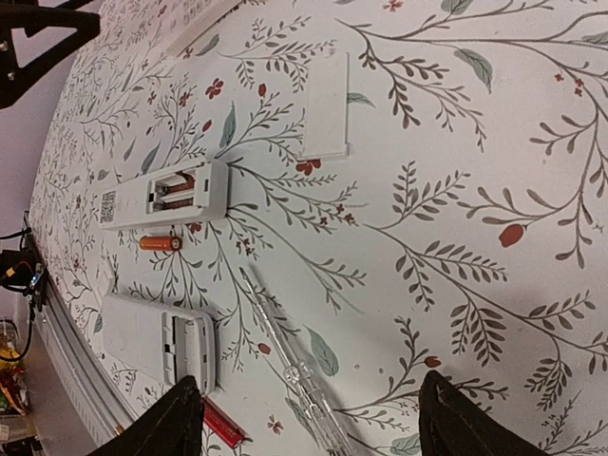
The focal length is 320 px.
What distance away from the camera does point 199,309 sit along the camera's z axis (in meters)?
0.193

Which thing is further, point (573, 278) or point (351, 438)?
point (351, 438)

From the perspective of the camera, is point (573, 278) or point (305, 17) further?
point (305, 17)

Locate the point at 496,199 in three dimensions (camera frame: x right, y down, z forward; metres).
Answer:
(0.076, -0.011, 0.114)

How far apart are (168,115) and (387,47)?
180 millimetres

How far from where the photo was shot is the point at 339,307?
14.5cm

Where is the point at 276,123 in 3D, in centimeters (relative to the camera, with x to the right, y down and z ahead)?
(-1.6, -5.8, 17.6)

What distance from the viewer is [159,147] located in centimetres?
23.9

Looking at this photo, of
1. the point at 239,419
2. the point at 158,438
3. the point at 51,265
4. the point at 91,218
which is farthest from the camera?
the point at 51,265

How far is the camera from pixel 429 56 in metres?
0.134

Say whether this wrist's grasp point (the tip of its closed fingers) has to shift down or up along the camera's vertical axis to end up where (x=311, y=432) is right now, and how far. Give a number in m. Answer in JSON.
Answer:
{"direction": "down", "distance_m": 0.053}

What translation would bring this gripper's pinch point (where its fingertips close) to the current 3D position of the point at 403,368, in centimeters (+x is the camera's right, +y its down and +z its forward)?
(4.0, 0.8, 3.2)

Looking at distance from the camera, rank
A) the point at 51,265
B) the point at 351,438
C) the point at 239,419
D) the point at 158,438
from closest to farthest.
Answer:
the point at 158,438, the point at 351,438, the point at 239,419, the point at 51,265

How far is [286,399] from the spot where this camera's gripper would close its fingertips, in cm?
7.1

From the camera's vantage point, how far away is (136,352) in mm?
200

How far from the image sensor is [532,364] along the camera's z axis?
0.321 ft

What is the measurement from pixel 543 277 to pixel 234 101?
197 millimetres

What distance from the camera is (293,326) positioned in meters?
0.156

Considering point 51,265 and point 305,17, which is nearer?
point 305,17

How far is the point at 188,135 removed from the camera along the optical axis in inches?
8.61

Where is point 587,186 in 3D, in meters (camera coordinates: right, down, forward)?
(0.111, -0.016, 0.094)

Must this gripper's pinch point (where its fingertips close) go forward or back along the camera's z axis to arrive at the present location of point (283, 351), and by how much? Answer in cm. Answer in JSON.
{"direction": "forward", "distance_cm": 6.0}

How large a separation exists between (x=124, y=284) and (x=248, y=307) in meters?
0.143

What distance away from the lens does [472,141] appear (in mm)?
121

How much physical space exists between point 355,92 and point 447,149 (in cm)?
5.6

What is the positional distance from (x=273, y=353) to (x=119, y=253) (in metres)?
0.182

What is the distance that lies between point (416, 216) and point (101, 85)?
1.434ft
